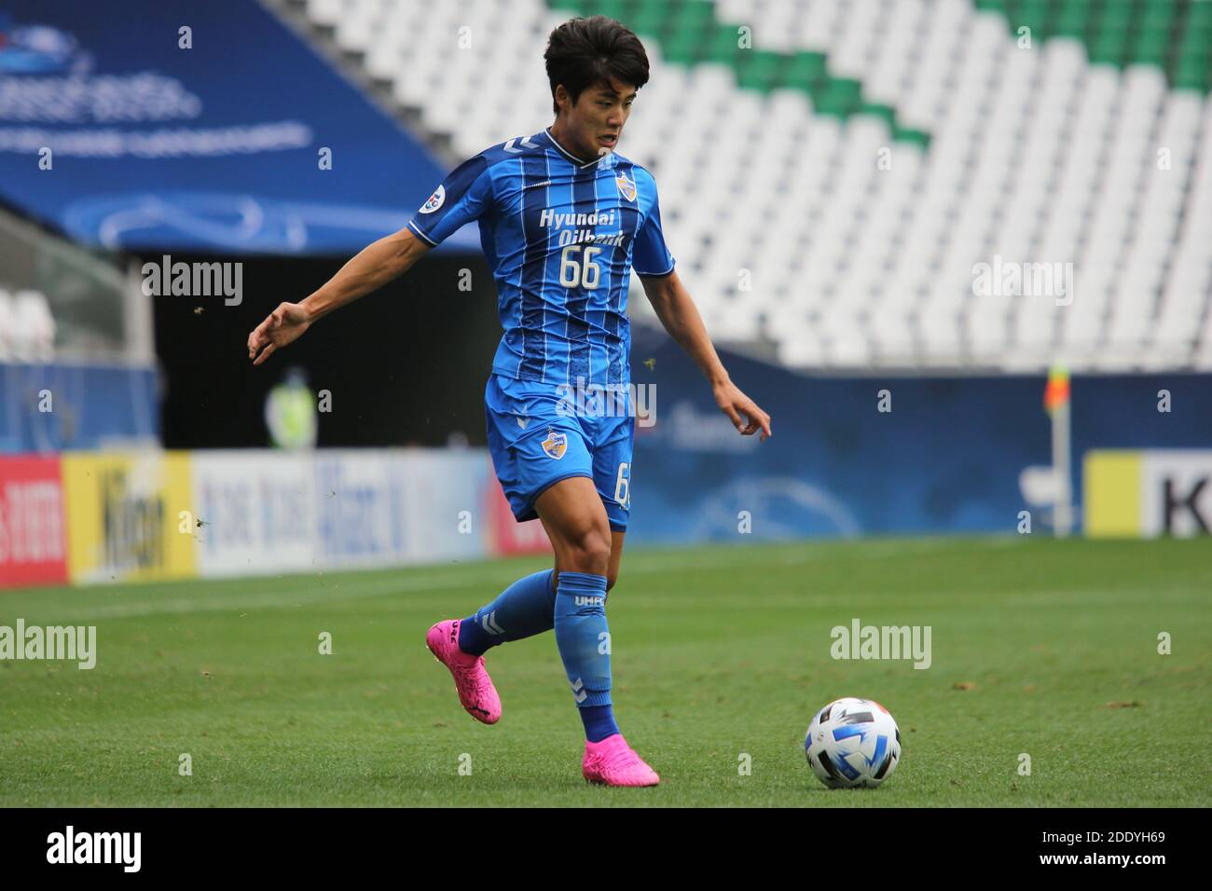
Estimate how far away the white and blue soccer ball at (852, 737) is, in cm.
507.0
